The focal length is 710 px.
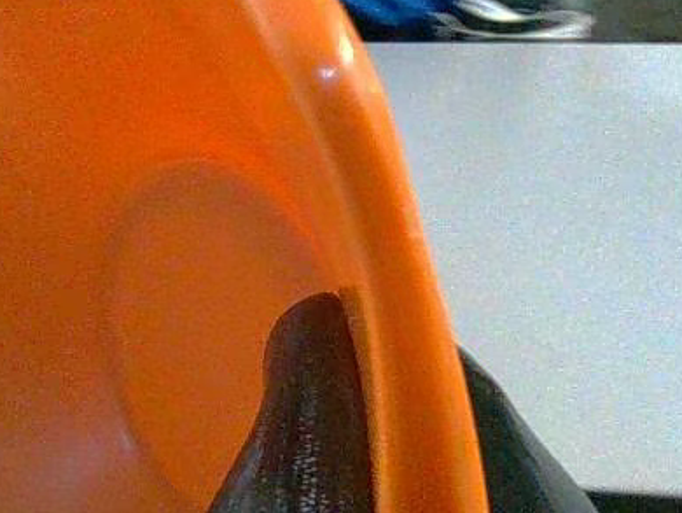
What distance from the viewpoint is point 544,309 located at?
0.32 meters

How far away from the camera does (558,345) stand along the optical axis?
0.969ft

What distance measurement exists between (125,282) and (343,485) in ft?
0.35

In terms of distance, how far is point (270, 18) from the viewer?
0.203 feet

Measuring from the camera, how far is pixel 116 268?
0.510ft

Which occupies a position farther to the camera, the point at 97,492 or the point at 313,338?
the point at 97,492

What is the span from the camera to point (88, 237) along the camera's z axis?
155 mm

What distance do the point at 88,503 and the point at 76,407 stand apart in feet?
0.08

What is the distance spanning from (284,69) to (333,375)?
0.03 m

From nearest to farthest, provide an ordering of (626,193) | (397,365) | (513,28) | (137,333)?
(397,365) < (137,333) < (626,193) < (513,28)

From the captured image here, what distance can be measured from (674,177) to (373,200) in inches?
17.67

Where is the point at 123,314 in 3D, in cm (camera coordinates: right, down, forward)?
(-5.0, 1.3, 16.0)

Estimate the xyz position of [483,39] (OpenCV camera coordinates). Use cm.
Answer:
(17.8, -26.9, 92.0)

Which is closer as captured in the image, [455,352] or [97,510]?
[455,352]

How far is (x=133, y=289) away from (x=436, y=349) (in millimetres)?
109

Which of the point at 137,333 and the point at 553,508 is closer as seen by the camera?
the point at 553,508

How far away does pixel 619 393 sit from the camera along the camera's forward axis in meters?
0.27

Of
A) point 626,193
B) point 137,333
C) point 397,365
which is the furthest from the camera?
point 626,193

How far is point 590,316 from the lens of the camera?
31.6cm

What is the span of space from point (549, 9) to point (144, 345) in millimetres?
1003

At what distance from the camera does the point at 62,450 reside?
6.75 inches

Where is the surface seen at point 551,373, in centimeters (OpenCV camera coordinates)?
(8.2, 4.6, 27.8)

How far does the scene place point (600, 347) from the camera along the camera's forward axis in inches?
11.60
